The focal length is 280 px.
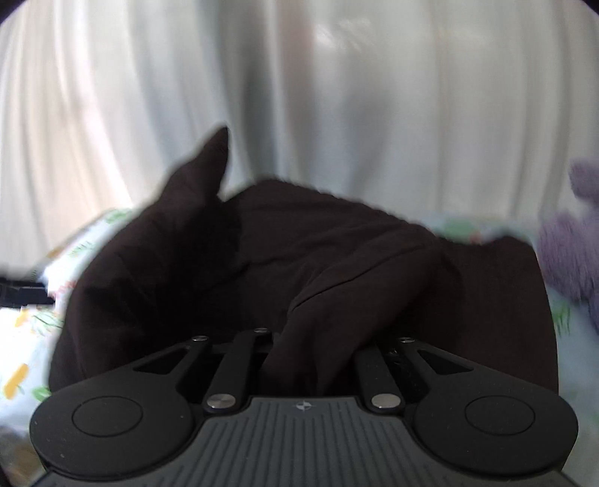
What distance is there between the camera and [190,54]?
499 millimetres

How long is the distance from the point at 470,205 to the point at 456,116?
205 mm

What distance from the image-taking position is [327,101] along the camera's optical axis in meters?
0.483

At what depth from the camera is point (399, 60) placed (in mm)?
398

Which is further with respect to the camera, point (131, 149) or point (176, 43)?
point (131, 149)

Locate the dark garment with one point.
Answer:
[337, 255]

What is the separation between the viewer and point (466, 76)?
39.0cm

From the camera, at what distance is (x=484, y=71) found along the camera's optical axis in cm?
37.0

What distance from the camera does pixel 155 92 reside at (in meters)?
0.587

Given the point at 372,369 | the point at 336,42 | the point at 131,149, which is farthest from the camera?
the point at 131,149

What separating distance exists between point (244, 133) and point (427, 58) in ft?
1.435

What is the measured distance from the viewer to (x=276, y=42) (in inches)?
16.91

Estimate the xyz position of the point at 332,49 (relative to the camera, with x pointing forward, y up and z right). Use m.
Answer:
(0.412, 0.404, 0.053)

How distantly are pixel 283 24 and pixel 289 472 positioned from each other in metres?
0.622

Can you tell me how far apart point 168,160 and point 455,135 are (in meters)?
0.760

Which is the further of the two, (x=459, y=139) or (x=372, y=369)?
(x=459, y=139)

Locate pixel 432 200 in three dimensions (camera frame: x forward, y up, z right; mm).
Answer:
(553, 138, 280)

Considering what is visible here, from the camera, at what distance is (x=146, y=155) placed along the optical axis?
2.387 feet
